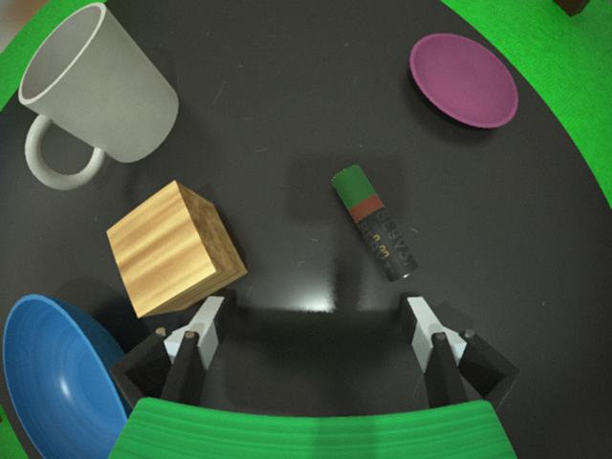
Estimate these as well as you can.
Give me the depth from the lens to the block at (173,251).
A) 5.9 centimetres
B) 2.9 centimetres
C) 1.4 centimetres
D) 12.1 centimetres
D
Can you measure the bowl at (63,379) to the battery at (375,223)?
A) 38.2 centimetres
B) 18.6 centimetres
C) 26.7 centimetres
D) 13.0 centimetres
C
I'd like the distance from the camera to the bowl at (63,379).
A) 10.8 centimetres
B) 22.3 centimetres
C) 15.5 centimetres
C
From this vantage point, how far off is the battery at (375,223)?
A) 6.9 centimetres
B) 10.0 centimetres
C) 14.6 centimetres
C
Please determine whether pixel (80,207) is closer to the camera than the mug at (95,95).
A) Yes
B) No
B
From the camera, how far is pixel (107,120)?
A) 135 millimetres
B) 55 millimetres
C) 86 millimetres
A
